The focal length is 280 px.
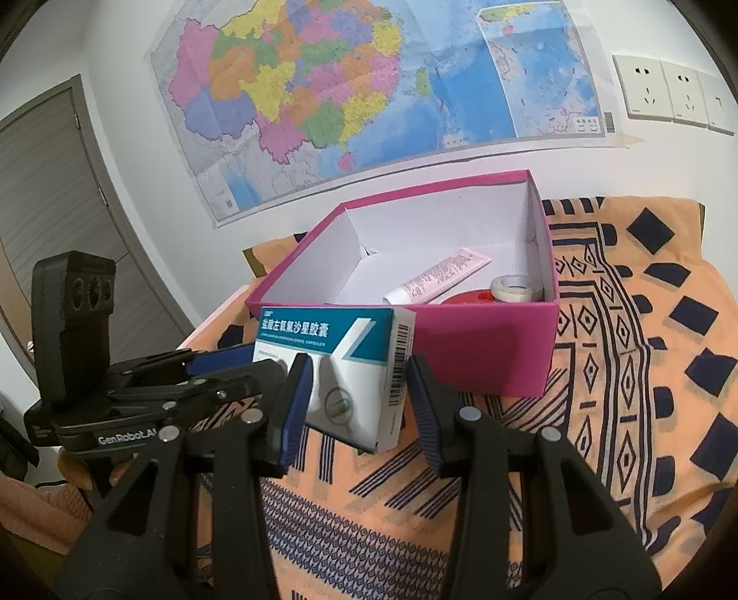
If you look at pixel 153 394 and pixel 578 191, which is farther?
pixel 578 191

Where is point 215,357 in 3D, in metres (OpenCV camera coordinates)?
(-0.100, 0.047, 0.178)

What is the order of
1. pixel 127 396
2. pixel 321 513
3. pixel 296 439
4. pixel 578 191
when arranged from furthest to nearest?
pixel 578 191 → pixel 321 513 → pixel 127 396 → pixel 296 439

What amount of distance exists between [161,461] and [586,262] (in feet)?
1.380

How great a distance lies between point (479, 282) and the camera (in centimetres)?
32.2

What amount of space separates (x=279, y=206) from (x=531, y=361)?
1.821ft

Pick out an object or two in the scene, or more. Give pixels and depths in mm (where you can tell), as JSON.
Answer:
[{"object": "medicine box", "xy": [351, 369], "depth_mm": 123}, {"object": "door", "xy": [51, 207]}, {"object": "pink box", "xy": [485, 360], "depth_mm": 185}]

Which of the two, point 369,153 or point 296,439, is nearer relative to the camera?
point 296,439

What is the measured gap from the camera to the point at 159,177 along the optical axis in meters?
0.767

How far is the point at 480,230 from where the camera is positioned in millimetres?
364

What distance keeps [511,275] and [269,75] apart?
1.672ft

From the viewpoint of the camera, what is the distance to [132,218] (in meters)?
1.047

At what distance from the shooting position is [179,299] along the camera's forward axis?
128.4cm

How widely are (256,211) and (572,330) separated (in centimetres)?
65.0

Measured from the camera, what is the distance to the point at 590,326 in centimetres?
20.8

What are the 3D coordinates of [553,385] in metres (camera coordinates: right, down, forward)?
(0.163, 0.079, 0.185)

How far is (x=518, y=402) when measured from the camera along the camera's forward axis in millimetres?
192

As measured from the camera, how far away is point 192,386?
0.386 ft
